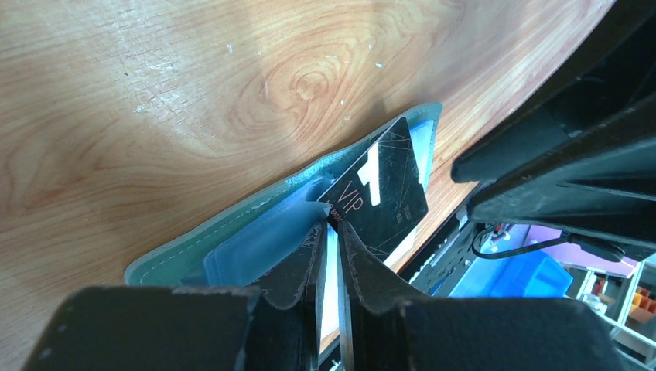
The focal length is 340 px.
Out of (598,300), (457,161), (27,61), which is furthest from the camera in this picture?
(598,300)

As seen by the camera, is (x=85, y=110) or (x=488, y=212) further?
(x=488, y=212)

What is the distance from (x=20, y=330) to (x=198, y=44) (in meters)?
0.083

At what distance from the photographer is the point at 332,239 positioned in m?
0.149

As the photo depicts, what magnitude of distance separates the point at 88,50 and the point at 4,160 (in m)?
0.028

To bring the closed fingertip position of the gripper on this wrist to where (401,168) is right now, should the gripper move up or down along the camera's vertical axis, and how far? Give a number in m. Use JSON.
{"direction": "up", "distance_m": 0.027}

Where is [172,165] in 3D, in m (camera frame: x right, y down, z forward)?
(-0.045, -0.007, 0.092)

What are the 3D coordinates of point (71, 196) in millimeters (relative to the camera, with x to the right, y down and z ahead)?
(-61, 2, 77)

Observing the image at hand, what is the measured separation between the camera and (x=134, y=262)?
94mm

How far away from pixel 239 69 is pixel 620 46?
13.8 cm

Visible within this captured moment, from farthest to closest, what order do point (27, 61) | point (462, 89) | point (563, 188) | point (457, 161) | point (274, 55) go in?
point (462, 89) → point (457, 161) → point (563, 188) → point (274, 55) → point (27, 61)

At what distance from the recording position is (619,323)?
367.1 centimetres

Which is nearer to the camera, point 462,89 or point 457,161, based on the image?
point 457,161

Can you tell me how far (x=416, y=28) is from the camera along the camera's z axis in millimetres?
150

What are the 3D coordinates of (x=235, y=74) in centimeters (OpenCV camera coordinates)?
(-2.8, -3.3, 9.5)

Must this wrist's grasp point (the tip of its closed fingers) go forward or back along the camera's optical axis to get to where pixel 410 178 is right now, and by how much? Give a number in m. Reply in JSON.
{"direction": "forward", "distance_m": 0.022}

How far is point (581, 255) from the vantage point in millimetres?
701

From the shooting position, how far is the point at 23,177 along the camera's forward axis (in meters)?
0.070

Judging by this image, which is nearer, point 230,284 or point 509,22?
point 230,284

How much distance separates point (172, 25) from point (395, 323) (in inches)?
3.23

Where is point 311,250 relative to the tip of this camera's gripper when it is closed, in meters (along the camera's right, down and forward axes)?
(-0.006, 0.002, -0.043)

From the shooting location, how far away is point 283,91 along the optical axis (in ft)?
0.361

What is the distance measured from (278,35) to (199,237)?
0.067m

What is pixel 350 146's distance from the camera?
145 millimetres

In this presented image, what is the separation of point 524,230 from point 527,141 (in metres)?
0.505

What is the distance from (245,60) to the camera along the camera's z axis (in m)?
0.096

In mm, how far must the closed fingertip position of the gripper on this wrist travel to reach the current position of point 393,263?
105
